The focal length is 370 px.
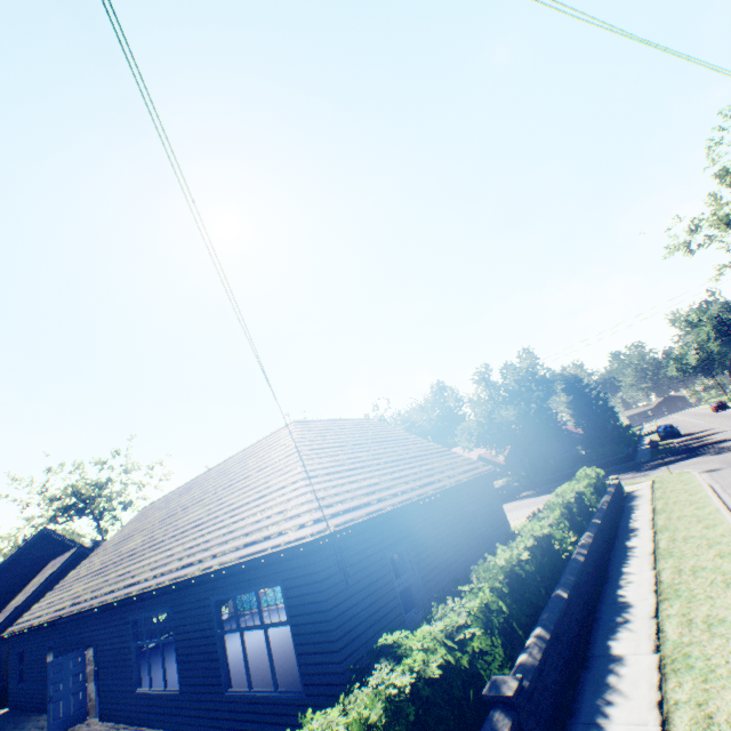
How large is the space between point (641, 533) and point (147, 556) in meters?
17.3

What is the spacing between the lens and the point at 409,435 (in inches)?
698

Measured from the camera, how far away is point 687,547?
9.85 meters

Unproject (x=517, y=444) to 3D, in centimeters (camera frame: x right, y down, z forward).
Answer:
(1591, 828, 3812)

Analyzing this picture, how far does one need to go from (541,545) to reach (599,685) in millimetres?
3816

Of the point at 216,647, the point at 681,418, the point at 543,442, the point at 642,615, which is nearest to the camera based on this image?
the point at 642,615

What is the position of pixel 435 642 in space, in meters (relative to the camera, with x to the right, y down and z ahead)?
(1.00, 3.95, 5.21)

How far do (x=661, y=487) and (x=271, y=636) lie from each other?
19739mm

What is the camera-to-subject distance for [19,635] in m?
19.0

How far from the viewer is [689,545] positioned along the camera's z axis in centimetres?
995

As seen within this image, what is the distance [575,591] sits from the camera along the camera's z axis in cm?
821

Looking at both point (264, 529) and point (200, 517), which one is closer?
point (264, 529)

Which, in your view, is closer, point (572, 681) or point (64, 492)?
point (572, 681)

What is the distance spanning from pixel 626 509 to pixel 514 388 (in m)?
25.8

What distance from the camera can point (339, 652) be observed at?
6629 millimetres

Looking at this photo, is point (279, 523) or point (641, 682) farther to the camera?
point (279, 523)

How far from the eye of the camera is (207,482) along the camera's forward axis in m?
16.8

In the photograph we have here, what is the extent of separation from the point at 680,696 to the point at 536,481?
118 ft

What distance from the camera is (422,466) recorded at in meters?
13.2

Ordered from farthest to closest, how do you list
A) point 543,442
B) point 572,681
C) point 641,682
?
point 543,442, point 572,681, point 641,682

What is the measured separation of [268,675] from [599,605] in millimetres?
9612

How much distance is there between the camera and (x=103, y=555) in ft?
62.8

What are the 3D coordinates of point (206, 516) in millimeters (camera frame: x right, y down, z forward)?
(-5490, 5215, 12594)
